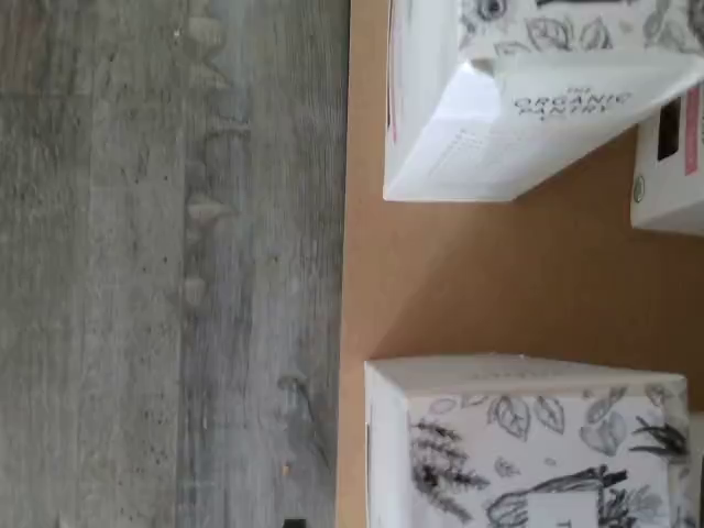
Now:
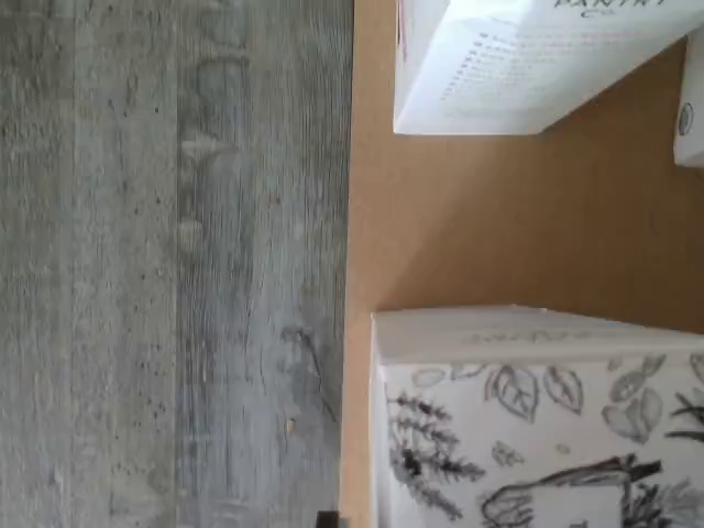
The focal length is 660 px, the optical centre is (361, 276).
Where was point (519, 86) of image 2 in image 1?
[493, 166]
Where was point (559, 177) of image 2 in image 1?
[530, 240]
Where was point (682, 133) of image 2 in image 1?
[637, 201]
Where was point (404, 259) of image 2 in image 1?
[393, 312]
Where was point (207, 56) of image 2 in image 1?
[213, 130]
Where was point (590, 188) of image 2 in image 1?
[557, 249]
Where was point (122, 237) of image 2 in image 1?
[131, 293]
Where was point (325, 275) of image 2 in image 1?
[318, 328]
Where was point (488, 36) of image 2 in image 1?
[467, 132]
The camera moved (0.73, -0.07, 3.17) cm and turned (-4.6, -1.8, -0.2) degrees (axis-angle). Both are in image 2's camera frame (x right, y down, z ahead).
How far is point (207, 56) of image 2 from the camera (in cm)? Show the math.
In image 1: (213, 130)
Lens distortion: small
Without the rotation = (213, 130) rotated by (4.6, 1.8, 0.2) degrees = (232, 74)
Parallax in x = 232 - 207 = 25 px
Pixels from centre = 232 - 361 = -129 px
Depth = (focal length * move right - pixels from centre * move ahead) / parallax = (660 * 0.73 - (-129) * 3.17) / 25 = (481.8 - (-408.93)) / 25 = 890.73 / 25 = 35.6 cm
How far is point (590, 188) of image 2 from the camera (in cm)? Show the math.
In image 1: (557, 249)
Lens distortion: small
Without the rotation = (557, 249) rotated by (4.6, 1.8, 0.2) degrees = (581, 196)
Parallax in x = 581 - 590 = -9 px, too small to triangulate
Depth by eye ~ 29.7 cm
